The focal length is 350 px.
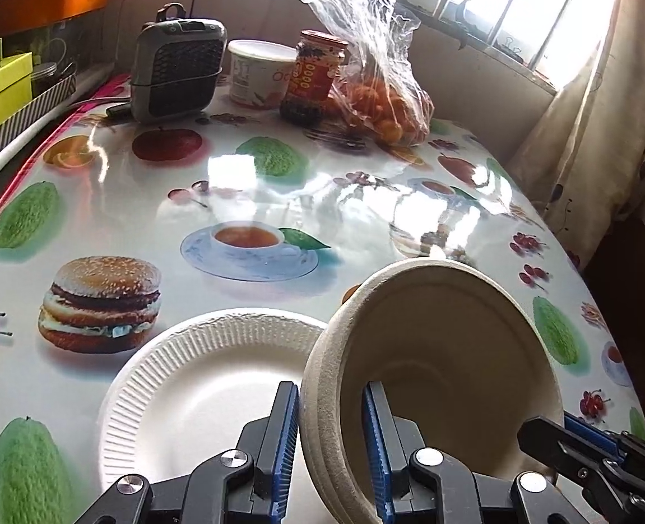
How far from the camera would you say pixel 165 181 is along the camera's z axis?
0.997 ft

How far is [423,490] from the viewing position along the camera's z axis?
0.213 feet

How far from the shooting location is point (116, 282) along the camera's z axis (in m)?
0.22

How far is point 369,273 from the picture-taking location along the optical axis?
29.1 centimetres

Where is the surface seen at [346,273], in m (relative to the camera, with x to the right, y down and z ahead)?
(0.019, 0.009, 0.284)

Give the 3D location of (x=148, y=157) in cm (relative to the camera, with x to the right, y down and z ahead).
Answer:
(-18.4, -11.6, 32.4)

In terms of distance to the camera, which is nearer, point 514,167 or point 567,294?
point 567,294

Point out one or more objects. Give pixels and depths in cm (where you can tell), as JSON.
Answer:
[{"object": "red-labelled jar", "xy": [318, 74], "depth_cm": 41.2}, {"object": "grey portable fan heater", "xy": [176, 69], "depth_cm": 33.0}, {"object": "white lidded tub", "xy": [261, 70], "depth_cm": 42.8}, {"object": "glossy fruit-and-burger-printed tablecloth", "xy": [116, 221], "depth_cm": 25.5}, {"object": "crinkled clear plastic bag", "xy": [374, 69]}]

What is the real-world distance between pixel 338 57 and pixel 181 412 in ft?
1.43

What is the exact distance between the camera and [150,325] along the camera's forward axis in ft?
0.67

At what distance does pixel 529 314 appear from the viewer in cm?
32.3

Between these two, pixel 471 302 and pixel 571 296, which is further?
pixel 571 296

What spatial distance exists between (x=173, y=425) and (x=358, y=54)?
0.52m

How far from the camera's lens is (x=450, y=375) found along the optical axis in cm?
16.3

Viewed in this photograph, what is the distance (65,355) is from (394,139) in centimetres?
48.3

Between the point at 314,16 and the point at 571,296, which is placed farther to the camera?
the point at 314,16

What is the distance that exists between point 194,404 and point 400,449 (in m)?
0.14

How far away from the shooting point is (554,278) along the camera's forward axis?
0.39 meters
